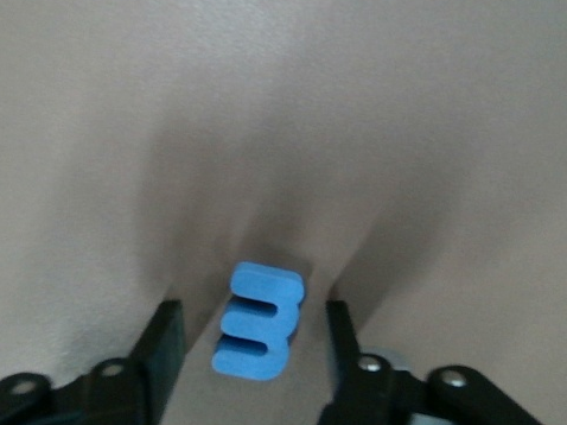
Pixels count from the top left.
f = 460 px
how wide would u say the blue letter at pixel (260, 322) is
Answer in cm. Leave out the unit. 2.4
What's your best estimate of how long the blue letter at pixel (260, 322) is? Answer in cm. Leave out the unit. 3.8
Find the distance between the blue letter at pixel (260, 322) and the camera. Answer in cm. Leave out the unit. 14.7
